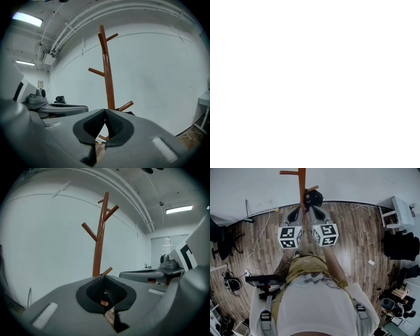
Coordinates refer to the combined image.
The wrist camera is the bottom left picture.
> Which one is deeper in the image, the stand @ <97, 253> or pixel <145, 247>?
Pixel <145, 247>.
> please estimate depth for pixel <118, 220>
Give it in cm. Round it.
Roughly 101 cm from the viewpoint.
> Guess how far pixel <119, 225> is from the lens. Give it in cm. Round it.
102 cm, roughly.
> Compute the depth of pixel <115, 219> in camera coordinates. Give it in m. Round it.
Pixel <115, 219> sits about 0.96 m away.
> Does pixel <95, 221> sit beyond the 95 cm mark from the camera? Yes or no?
No
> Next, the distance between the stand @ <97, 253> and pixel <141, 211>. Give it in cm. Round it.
It's about 193 cm.
